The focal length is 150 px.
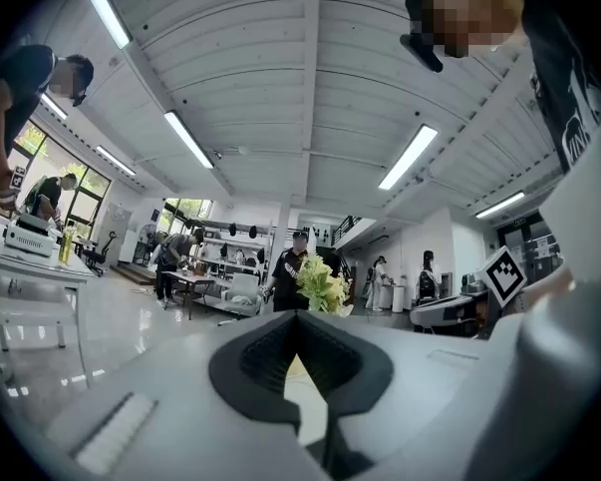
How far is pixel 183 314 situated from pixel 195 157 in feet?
10.362

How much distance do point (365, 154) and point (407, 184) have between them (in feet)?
4.143

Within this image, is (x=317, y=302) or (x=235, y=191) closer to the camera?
(x=317, y=302)

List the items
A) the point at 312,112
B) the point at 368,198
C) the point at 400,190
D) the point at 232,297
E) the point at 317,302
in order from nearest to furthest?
the point at 317,302 < the point at 312,112 < the point at 232,297 < the point at 400,190 < the point at 368,198

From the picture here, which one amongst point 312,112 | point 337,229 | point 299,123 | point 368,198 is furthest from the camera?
point 337,229

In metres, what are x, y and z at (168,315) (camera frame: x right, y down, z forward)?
(-2.194, 1.276, 1.871)

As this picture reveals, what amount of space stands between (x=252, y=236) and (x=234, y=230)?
1.378ft

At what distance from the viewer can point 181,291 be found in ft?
7.661

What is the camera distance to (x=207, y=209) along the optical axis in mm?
4947

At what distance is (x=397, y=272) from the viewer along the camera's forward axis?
4579 millimetres

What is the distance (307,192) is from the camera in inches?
142.40

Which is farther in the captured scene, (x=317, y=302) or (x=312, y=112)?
(x=312, y=112)

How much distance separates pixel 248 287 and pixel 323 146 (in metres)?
2.681

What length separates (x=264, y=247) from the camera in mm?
2869

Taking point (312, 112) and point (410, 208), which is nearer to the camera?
point (312, 112)

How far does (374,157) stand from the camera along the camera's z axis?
7.209 feet

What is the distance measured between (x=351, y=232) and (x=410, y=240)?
1.970 metres

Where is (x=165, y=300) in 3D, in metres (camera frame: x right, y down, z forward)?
(-2.659, 1.212, 2.258)

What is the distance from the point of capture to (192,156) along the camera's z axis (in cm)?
252.9

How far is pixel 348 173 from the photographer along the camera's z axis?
2721 mm

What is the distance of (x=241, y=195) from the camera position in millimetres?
3833

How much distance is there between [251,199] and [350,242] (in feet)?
11.930

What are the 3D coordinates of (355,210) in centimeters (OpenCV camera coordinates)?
(144.0, -79.7, 377.8)
